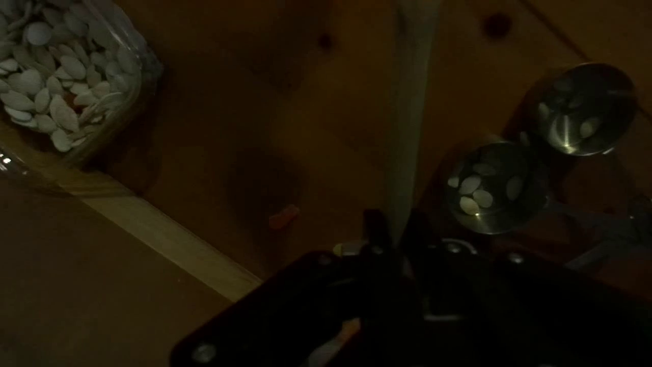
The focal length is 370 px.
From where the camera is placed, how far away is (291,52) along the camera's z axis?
28.2 centimetres

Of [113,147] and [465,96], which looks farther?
[113,147]

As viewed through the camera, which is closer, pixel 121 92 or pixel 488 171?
pixel 121 92

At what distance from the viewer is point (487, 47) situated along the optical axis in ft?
0.88

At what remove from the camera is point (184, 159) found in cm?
31.5

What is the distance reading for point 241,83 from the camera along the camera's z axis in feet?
0.96

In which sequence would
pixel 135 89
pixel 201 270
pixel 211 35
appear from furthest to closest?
pixel 201 270, pixel 211 35, pixel 135 89

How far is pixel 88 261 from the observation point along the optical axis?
0.26 metres

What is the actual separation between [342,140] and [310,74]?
0.06 metres

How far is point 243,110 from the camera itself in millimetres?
299

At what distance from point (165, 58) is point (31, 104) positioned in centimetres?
9.8

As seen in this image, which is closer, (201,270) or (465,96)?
(465,96)

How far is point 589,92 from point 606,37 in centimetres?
3.9

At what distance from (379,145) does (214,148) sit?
135 mm

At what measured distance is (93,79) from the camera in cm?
26.4

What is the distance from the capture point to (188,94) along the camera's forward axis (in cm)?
29.8

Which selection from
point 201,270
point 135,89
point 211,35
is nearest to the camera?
point 135,89

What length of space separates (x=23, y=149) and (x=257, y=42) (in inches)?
7.53

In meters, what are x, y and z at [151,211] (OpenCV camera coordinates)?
(-0.154, 0.021, 0.326)

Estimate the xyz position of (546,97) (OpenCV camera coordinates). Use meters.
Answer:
(0.153, -0.063, 0.262)

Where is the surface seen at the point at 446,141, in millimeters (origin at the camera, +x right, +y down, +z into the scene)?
(92, -35, 292)

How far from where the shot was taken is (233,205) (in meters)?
0.32

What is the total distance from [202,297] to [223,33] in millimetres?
203
